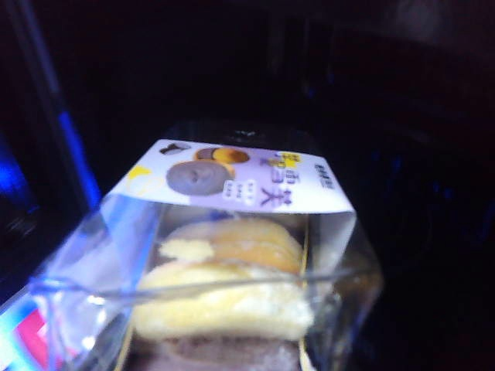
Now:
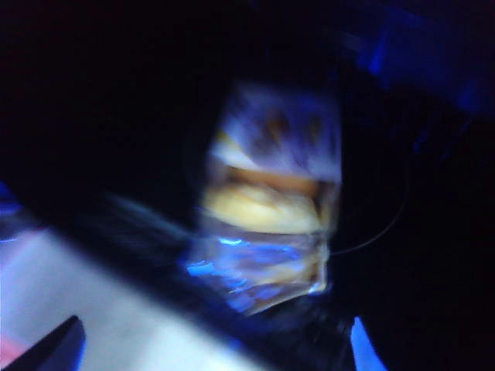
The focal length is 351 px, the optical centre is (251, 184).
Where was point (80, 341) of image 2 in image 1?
on the gripper
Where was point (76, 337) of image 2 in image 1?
on the gripper
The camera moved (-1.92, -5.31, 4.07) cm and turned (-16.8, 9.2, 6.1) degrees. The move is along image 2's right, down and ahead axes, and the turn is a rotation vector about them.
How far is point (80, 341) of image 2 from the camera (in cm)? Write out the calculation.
Same point in image 1: it moves with the camera, so can't triangulate
Estimated depth ~ 8.6 cm
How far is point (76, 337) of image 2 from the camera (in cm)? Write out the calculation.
Same point in image 1: it moves with the camera, so can't triangulate
Estimated depth ~ 8.5 cm
